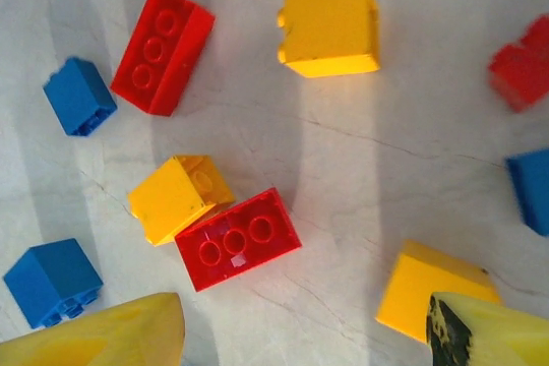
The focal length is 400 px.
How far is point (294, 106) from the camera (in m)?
0.21
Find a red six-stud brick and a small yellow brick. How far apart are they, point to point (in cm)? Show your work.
Red six-stud brick: at (237, 238), depth ≈ 20.3 cm
Small yellow brick: at (180, 198), depth ≈ 20.0 cm
Difference in the image plane ≈ 3.5 cm
Depth difference = 20.3 − 20.0 = 0.3 cm
Straight-line distance = √(difference in the image plane² + depth difference²) = √(3.5² + 0.3²) = 3.5 cm
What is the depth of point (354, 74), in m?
0.20
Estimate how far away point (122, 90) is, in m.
0.22
